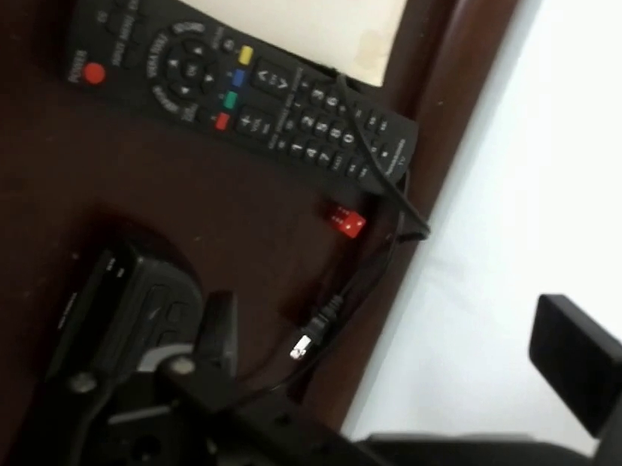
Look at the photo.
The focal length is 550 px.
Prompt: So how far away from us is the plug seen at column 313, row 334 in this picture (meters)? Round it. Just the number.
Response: 0.38

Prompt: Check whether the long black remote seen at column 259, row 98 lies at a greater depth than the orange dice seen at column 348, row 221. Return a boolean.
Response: False

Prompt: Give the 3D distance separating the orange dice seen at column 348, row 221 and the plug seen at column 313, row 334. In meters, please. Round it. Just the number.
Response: 0.08

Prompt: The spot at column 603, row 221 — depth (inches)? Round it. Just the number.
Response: 14

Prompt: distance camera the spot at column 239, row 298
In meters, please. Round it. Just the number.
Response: 0.35

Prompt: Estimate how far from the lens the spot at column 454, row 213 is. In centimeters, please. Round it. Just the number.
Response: 41

